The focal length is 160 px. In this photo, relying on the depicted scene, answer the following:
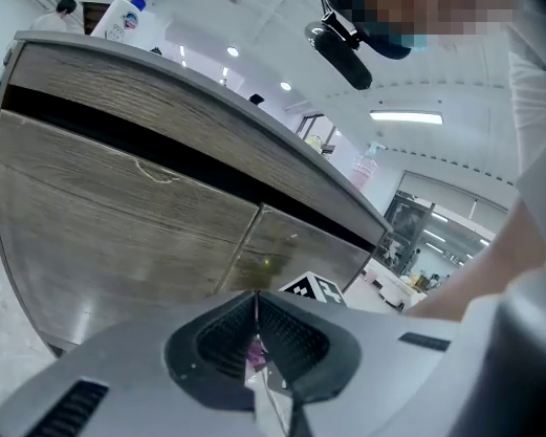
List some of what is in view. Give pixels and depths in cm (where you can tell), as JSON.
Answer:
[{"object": "bottle", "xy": [124, 15]}, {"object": "dark strip", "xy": [124, 138], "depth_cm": 9.9}]

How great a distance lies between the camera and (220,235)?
189 mm

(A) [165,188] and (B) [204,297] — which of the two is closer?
(A) [165,188]

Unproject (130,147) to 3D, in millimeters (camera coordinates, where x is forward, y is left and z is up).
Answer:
(106, 133, 68)

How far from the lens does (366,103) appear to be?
7.701ft

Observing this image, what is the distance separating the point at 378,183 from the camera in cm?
358.6

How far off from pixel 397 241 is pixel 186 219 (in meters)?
4.207

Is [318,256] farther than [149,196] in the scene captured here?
Yes

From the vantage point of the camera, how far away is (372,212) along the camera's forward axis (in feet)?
1.006

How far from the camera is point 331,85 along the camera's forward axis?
7.705 feet

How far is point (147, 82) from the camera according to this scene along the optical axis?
85 mm

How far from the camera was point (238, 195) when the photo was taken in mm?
179

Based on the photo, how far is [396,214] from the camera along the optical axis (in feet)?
10.789

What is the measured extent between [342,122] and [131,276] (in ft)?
14.296

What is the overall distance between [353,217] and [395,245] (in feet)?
12.901

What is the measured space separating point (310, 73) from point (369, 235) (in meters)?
3.302

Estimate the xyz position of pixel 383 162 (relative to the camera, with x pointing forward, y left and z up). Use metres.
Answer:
(3.556, -2.817, 1.368)
